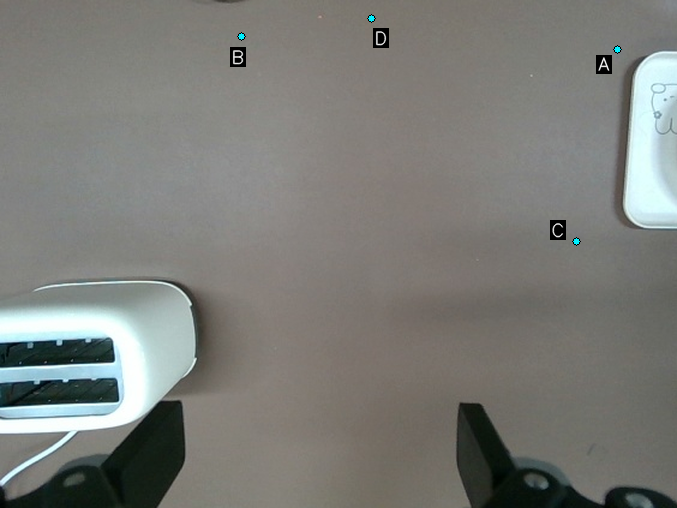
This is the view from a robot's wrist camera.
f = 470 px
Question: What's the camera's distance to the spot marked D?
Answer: 58.3 centimetres

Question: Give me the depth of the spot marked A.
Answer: 58.4 centimetres

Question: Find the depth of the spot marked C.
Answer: 61.2 centimetres

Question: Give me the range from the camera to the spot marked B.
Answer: 58.8 centimetres

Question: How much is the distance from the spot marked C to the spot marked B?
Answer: 51.1 centimetres

